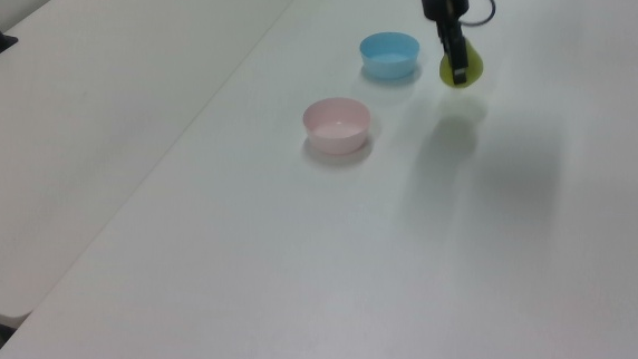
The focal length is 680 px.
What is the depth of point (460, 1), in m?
1.083
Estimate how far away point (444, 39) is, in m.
1.130
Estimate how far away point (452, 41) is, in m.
1.087
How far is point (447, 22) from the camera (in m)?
1.099
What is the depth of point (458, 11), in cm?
109.2
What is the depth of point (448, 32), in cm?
110.6
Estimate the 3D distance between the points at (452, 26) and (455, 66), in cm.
6.6
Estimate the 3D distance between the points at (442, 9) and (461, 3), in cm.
3.1
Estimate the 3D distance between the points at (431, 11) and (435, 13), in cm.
0.9
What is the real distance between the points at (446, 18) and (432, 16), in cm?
2.4
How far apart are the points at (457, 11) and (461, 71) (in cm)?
10.9
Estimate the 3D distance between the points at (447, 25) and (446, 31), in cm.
1.2
